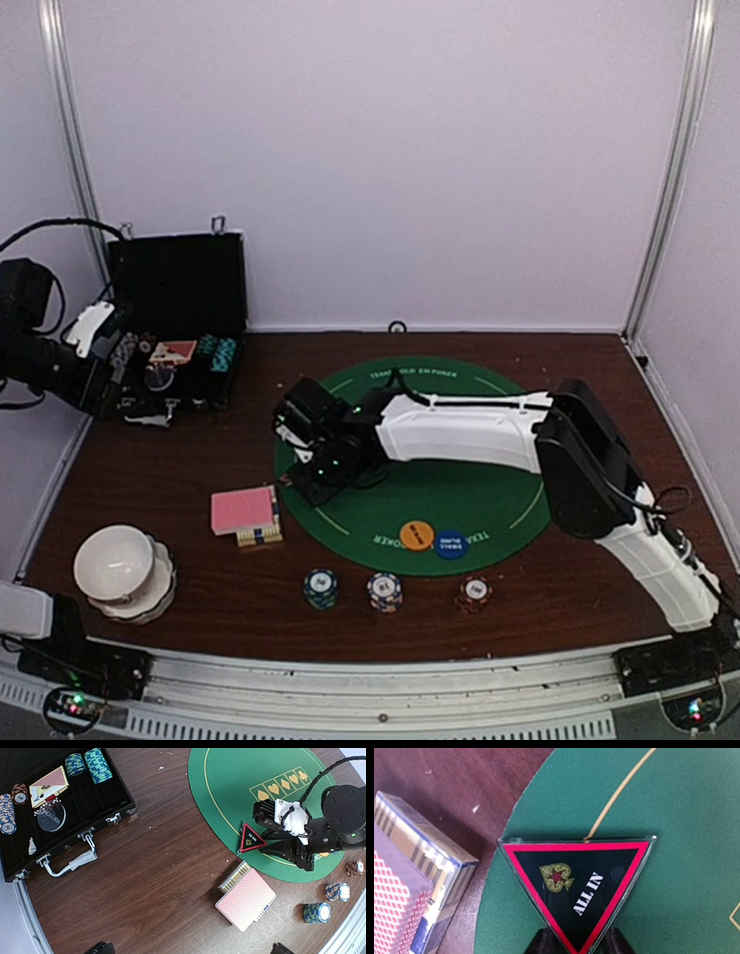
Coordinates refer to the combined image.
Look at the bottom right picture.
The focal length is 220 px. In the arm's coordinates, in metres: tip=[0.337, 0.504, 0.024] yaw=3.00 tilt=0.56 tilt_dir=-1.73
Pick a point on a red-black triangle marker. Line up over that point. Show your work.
Red-black triangle marker: pixel (578, 883)
Spot straight below the gripper: (578, 939)
Offset right in the picture ~ 0.000 m
Offset up in the picture ~ 0.027 m
Picture right, in the arm's axes = (cos(yaw), sin(yaw)) = (cos(3.00), sin(3.00)) = (-0.990, 0.141)
Picture up, in the arm's axes = (-sin(yaw), cos(yaw)) = (-0.141, -0.990)
Move = offset right * picture right + offset up * picture up = 0.000 * (-0.990, 0.141) + 0.027 * (-0.141, -0.990) = (-0.004, -0.027) m
Target = tip + move = (0.337, 0.504) + (-0.004, -0.027) = (0.333, 0.477) m
Distance to move = sqrt((-0.004)**2 + (-0.027)**2) = 0.027 m
Lined up before moving (within 0.02 m)? 0.027 >= 0.02, so no
